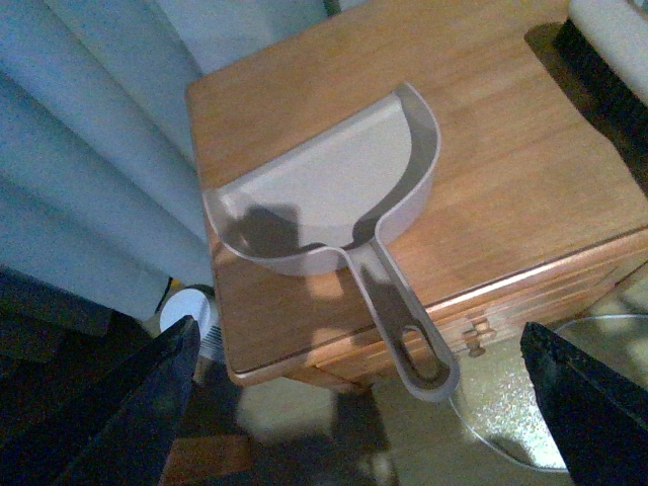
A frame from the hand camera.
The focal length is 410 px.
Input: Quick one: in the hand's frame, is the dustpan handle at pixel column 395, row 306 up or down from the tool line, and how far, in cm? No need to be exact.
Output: The up/down move of the end effector in its own frame that lines it up with the dustpan handle at pixel column 395, row 306 is 9 cm down.
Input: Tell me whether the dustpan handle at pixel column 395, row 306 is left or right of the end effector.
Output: The answer is right.
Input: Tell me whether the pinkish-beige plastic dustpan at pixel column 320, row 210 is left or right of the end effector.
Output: The answer is left.
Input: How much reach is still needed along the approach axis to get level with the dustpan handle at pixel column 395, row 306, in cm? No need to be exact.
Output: Still 13 cm.
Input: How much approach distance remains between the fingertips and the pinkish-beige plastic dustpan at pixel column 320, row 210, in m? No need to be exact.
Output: I'd say 0.28 m.
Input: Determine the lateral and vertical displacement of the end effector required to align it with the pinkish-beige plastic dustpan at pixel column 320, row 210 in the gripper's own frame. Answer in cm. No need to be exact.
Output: Move 1 cm to the left and 9 cm down.
